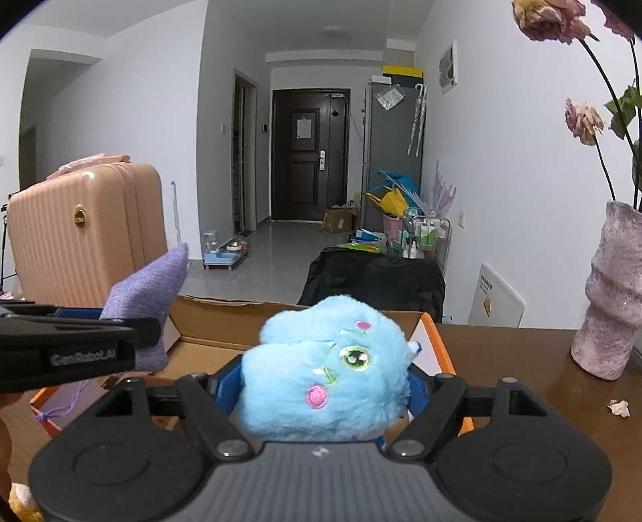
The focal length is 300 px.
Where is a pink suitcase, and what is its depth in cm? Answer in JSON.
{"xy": [83, 229], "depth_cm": 27.7}
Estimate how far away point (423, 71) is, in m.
2.17
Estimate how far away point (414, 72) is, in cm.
223.4
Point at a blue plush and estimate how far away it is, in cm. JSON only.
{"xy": [326, 376], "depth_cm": 10.7}
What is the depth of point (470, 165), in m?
1.37
